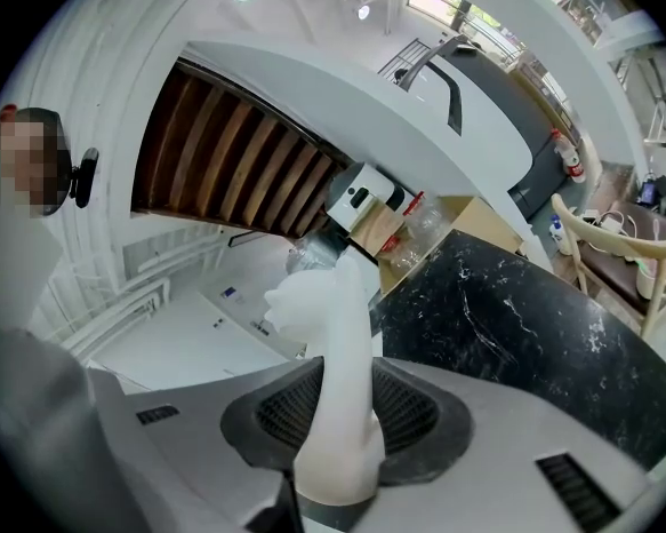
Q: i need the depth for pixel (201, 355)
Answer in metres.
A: 1.773
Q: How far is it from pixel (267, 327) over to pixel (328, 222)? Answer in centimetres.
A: 191.4
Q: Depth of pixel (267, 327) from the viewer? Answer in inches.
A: 104.1
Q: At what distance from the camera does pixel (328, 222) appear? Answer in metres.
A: 2.517
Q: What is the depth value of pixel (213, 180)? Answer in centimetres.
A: 139.6
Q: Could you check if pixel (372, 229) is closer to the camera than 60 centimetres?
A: No
